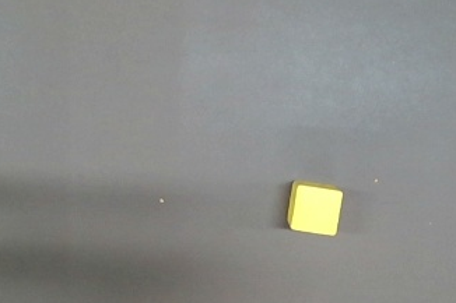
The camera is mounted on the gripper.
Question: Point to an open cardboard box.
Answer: I don't see an open cardboard box.

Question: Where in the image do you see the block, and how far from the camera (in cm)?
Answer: (316,207), 58.1 centimeters

